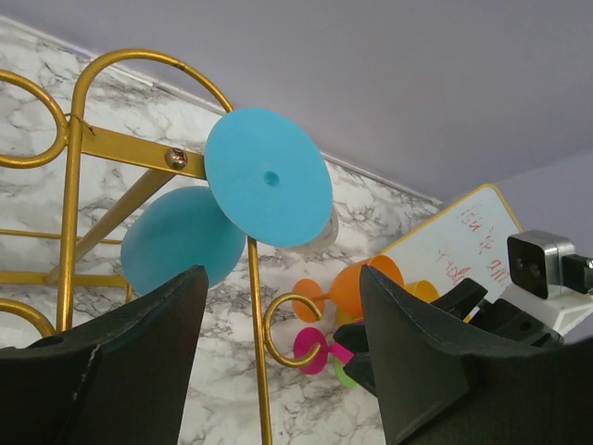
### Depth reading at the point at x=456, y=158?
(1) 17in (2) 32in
(2) 32in

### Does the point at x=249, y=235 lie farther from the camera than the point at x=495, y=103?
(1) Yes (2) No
(2) No

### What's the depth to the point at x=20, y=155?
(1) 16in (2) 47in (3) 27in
(1) 16in

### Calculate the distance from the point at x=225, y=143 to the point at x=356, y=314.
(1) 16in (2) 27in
(1) 16in

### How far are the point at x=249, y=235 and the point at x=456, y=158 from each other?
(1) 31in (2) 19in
(1) 31in

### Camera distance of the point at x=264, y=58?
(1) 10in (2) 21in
(2) 21in

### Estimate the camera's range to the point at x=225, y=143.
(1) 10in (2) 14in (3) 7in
(3) 7in

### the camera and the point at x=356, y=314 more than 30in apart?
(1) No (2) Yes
(1) No

